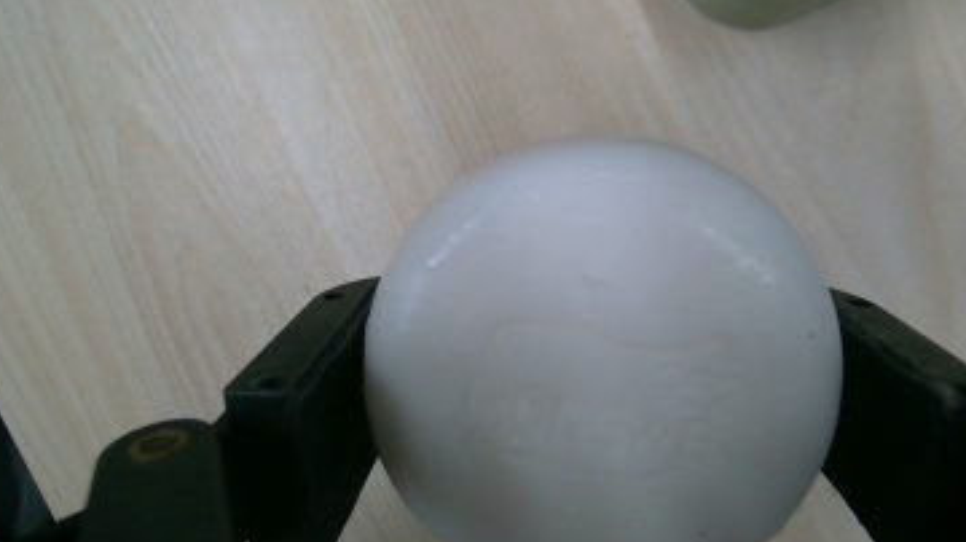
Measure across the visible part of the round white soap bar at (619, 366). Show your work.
True size ~ 5.9 cm
Opposite edges: (366, 366), (841, 366)
Size in pixels = 841 - 366 = 475 px
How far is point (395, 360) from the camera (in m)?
0.071
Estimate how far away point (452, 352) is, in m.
0.069
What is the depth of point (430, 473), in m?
0.073
